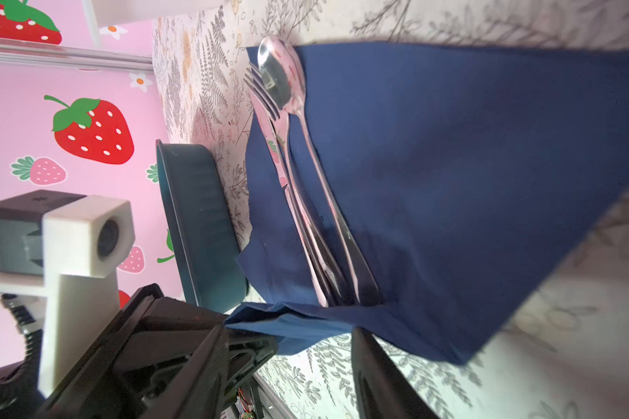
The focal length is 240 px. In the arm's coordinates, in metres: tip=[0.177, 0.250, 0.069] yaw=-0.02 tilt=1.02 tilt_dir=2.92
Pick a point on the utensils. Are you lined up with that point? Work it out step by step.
Utensils: at (316, 237)
Where the gripper would land if lowered straight down: (378, 289)
Gap right in the picture ~ -0.046 m
Gap up in the picture ~ 0.011 m
Picture right, in the arm's axes = (cos(yaw), sin(yaw)) = (cos(-0.02), sin(-0.02)) = (1.000, -0.020)
Picture up, in the arm's axes = (-sin(yaw), cos(yaw)) = (0.020, 1.000)
Move = gap right * picture right + gap up * picture up = -0.046 * (1.000, -0.020) + 0.011 * (0.020, 1.000) = (-0.046, 0.012) m
New position = tip + move = (0.177, 0.250) + (-0.046, 0.012) = (0.131, 0.262) m
Distance to move = sqrt((-0.046)**2 + 0.012**2) = 0.048 m
Lined up (within 0.02 m)? 0.048 >= 0.02, so no
